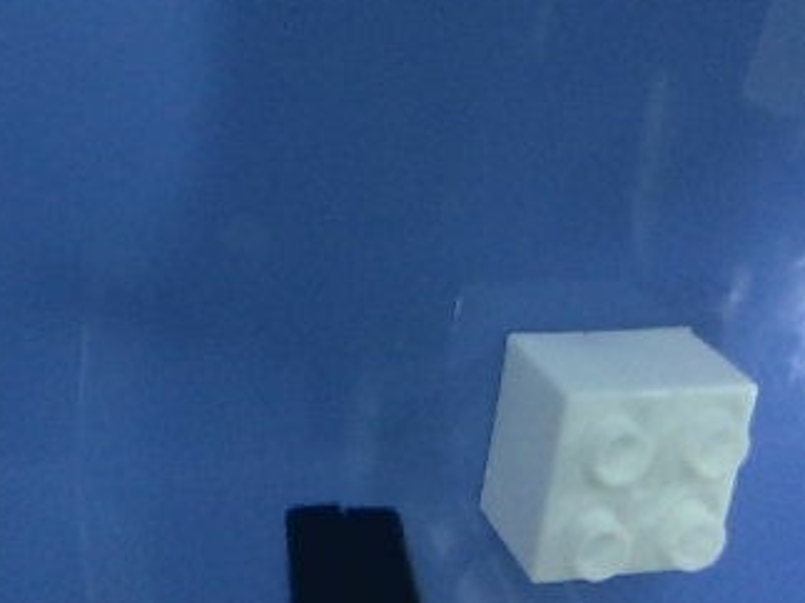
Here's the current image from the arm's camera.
The resting block width?
Answer: ~3.9 cm
Quick one: depth of the resting block?
Answer: ~16.8 cm
